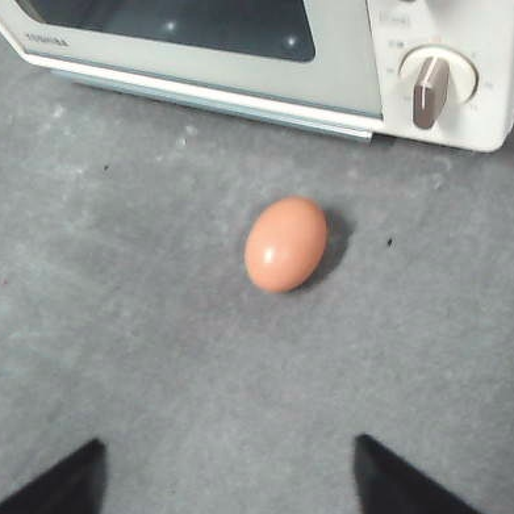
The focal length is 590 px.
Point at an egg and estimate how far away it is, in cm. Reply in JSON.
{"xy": [287, 239], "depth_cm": 32.3}
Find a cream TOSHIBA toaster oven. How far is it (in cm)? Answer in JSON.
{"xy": [433, 71], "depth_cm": 26.7}
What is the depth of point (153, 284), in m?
0.384
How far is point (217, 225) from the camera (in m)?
0.385
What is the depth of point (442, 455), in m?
0.291
